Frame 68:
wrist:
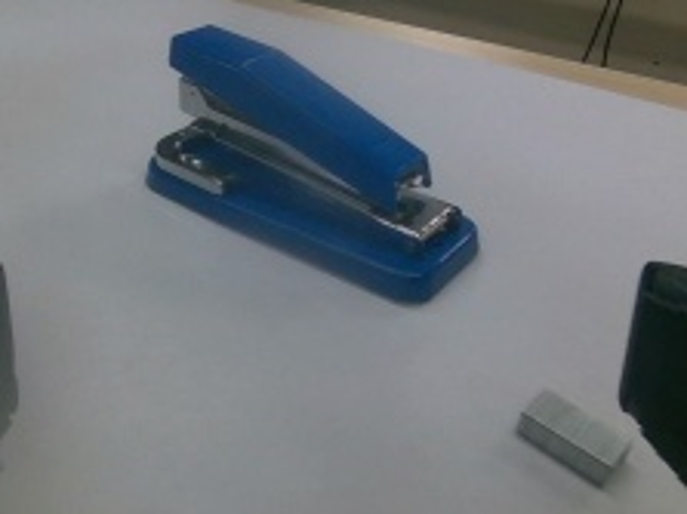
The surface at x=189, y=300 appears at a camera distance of 21.6 centimeters.
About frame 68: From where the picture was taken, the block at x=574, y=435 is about 17.7 centimeters away.
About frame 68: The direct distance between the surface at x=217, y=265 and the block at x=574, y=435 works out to 12.3 centimeters.
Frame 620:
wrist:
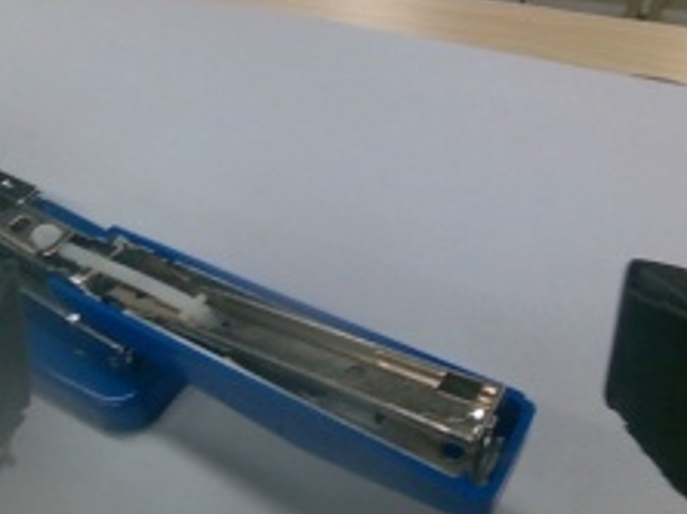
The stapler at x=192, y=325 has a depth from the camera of 14.7 centimeters.
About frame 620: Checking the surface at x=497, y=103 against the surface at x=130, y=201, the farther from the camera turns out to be the surface at x=497, y=103.
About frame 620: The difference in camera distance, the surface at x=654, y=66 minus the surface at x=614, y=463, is 17.2 centimeters.
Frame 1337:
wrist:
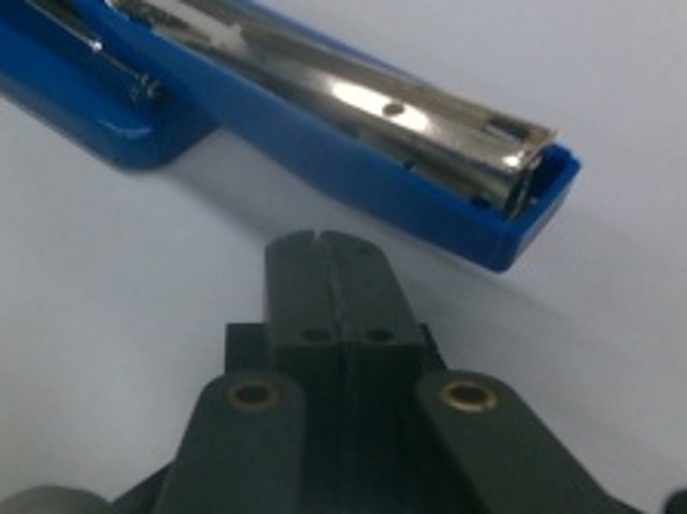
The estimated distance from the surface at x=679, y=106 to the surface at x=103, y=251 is 15.3 centimeters.
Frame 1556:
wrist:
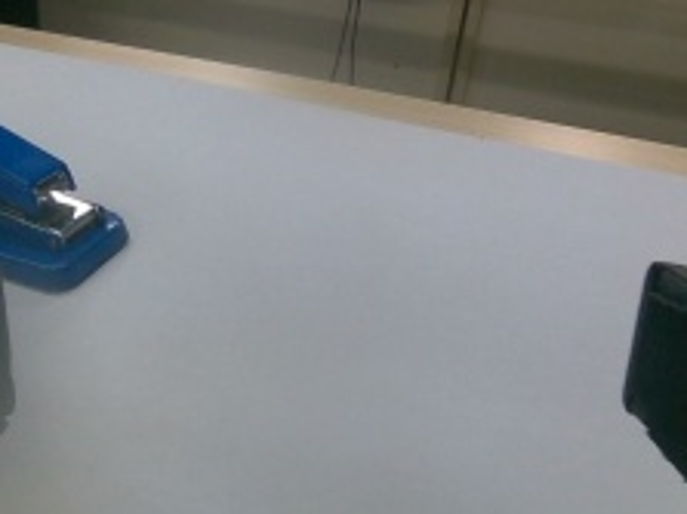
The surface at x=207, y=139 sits 36.4 centimeters from the camera.
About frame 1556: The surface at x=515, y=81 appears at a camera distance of 147.3 centimeters.
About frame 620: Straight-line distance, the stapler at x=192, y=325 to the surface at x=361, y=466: 4.8 centimeters.
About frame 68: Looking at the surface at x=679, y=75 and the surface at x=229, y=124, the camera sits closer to the surface at x=229, y=124.
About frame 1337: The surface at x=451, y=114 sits 12.0 centimeters from the camera.
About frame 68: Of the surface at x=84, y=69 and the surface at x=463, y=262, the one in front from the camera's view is the surface at x=463, y=262.
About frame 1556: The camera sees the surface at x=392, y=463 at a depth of 19.7 centimeters.
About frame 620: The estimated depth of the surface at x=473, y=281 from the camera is 20.1 centimeters.
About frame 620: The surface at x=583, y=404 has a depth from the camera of 17.1 centimeters.
